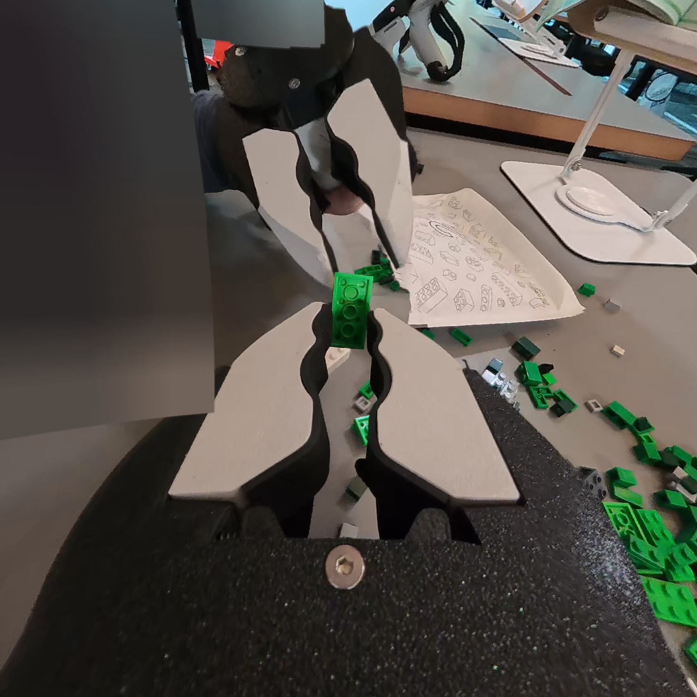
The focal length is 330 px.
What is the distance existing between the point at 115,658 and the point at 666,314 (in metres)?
0.430

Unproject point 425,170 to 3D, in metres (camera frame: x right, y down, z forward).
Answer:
(0.100, -0.236, 0.430)

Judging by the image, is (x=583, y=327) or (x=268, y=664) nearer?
(x=268, y=664)

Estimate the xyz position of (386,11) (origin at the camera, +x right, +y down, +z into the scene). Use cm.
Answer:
(5.7, -50.6, 48.1)

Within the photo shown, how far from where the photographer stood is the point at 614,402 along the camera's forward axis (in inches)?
9.08

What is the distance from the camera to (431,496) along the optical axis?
0.065m

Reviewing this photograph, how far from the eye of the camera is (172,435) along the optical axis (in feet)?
0.245

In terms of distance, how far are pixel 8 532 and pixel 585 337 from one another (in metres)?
0.380

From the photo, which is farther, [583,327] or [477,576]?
[583,327]

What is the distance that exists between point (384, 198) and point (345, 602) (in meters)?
0.140

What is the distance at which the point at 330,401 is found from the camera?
0.210 m

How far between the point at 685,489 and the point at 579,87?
0.820 m

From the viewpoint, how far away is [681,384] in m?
0.261

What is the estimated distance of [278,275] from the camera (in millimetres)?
271

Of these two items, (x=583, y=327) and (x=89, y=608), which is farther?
(x=583, y=327)

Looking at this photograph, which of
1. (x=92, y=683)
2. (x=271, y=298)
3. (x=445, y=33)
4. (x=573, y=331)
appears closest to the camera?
(x=92, y=683)

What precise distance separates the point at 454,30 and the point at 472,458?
69.0cm

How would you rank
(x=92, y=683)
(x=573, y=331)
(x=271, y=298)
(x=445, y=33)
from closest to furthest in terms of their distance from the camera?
1. (x=92, y=683)
2. (x=271, y=298)
3. (x=573, y=331)
4. (x=445, y=33)

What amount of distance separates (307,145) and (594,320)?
0.276 meters

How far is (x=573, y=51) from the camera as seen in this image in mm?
2894

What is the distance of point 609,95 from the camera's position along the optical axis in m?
0.384

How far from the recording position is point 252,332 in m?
0.233

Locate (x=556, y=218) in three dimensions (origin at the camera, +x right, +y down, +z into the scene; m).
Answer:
(0.246, -0.155, 0.391)
